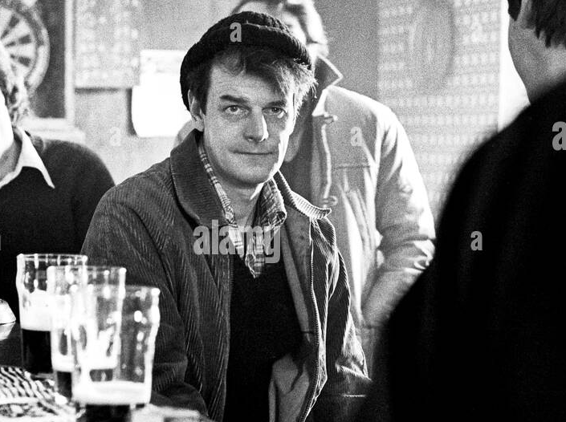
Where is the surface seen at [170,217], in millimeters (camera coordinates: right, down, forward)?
(-156, 8, 1774)

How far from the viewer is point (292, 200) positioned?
190 centimetres

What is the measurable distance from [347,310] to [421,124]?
283 cm

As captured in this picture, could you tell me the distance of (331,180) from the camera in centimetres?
252

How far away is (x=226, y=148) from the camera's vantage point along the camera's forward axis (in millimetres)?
1854

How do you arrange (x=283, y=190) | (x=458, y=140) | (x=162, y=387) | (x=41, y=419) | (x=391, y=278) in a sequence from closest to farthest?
(x=41, y=419)
(x=162, y=387)
(x=283, y=190)
(x=391, y=278)
(x=458, y=140)

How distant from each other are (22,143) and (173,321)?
1049 mm

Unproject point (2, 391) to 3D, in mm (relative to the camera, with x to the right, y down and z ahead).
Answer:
(-264, 170, 1192)

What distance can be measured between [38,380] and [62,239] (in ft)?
4.59

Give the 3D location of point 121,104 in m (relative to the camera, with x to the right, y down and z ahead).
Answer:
(-0.61, -0.40, 4.84)

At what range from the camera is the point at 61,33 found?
4792 millimetres

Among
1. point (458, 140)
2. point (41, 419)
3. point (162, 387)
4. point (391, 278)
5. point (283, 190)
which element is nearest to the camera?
point (41, 419)

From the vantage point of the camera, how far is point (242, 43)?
1896 mm

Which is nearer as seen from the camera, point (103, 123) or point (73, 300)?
point (73, 300)

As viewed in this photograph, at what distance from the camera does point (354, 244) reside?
2554 mm

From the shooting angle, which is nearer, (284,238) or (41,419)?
(41,419)

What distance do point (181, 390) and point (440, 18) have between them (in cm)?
327

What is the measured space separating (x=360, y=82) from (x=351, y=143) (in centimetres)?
226

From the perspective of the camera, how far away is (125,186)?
1.80 m

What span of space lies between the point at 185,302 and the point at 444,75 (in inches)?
118

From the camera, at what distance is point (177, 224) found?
69.9 inches

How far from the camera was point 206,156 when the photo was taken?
1.86 metres

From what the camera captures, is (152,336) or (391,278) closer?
(152,336)
